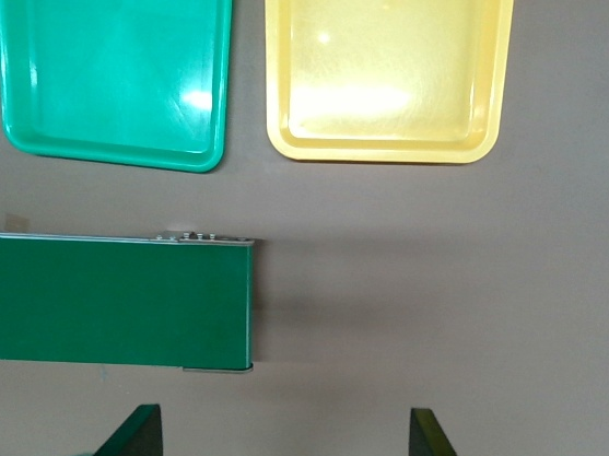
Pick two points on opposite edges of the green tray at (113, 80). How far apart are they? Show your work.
True size ~ 25.4 cm
Edges: (0, 86), (226, 86)
Size in the image = 226 - 0 = 226 px
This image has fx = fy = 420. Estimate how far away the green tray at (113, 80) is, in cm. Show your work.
Depth = focal length * true size / size in the image = 420 * 25.4 / 226 = 47.2 cm
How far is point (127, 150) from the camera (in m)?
0.499
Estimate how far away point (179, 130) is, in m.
0.505
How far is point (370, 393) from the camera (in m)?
0.587
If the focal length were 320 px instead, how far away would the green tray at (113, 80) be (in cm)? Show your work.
Depth = focal length * true size / size in the image = 320 * 25.4 / 226 = 36.0 cm
